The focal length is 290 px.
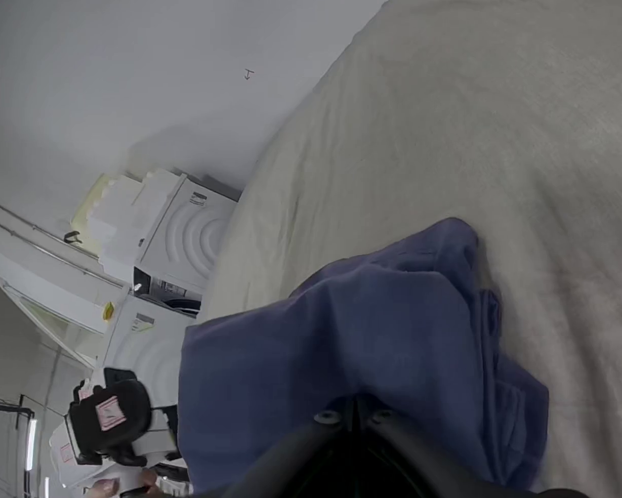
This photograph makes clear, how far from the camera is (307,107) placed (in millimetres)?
744

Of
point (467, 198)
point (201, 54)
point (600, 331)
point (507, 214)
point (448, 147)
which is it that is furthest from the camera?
point (201, 54)

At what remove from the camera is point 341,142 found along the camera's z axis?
0.309m

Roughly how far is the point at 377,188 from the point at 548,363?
15.7 centimetres

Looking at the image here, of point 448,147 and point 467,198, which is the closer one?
point 467,198

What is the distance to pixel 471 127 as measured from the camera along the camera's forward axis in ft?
0.425

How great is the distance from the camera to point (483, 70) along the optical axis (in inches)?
5.32

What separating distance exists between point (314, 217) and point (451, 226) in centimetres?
18.3

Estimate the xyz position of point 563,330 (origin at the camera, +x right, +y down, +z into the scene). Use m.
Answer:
(0.074, 0.023, 0.060)

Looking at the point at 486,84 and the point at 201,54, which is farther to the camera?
the point at 201,54

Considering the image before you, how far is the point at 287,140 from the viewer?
71.4cm

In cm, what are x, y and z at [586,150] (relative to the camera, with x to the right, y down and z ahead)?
(9.7, -4.0, 6.8)

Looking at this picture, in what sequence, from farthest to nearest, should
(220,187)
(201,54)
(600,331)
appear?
(220,187)
(201,54)
(600,331)

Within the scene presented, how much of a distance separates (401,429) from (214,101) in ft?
4.597

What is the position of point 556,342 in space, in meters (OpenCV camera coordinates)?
(0.072, 0.027, 0.060)

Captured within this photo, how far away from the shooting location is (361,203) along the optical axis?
0.208 metres

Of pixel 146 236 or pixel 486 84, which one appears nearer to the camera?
pixel 486 84

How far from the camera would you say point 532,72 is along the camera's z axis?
3.92 inches

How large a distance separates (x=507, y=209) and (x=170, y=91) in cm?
146.8

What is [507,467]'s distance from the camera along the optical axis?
0.184 ft

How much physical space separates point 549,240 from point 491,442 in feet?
0.231

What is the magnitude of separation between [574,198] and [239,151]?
1.463m

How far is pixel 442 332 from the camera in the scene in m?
0.088
